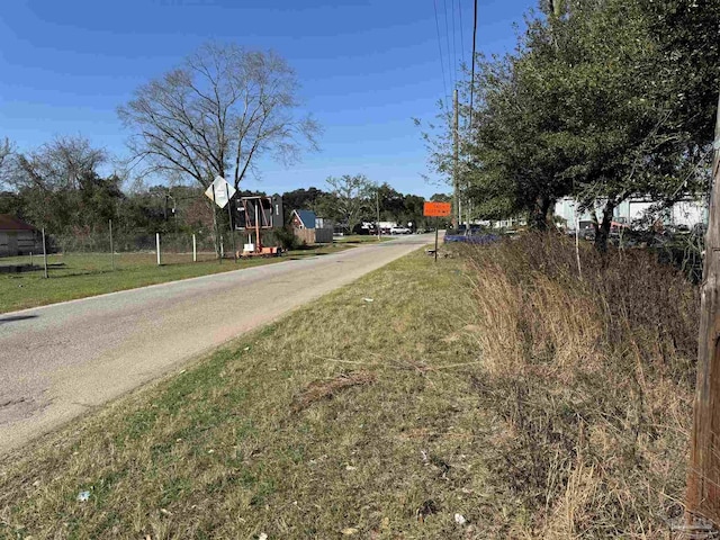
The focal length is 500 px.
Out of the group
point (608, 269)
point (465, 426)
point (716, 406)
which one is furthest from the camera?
point (608, 269)

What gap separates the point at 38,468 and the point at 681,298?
5.20 meters

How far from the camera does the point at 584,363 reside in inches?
164

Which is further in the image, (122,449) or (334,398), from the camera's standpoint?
(334,398)

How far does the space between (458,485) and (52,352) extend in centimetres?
600

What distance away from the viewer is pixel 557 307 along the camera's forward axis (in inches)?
187

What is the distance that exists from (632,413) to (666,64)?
497 cm

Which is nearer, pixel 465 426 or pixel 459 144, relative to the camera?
pixel 465 426

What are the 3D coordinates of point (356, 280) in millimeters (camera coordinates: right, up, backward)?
(-110, -299, -14062)

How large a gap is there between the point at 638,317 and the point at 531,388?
132cm

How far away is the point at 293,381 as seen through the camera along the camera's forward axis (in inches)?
190

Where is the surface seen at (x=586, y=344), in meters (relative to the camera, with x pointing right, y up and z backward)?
(1.96, -0.65, -4.34)

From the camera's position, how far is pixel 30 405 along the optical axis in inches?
184

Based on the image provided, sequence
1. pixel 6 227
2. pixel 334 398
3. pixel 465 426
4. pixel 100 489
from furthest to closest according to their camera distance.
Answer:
pixel 6 227, pixel 334 398, pixel 465 426, pixel 100 489

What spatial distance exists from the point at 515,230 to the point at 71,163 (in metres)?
57.3

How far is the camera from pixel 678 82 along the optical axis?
20.1 feet

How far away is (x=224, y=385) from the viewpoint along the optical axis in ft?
16.1

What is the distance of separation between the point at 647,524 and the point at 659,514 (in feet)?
0.30

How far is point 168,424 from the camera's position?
3949 millimetres

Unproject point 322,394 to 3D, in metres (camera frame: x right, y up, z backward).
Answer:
(-0.33, -1.08, -4.37)

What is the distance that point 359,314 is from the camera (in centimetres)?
821

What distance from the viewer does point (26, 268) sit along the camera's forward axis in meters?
20.2

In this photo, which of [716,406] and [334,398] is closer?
[716,406]
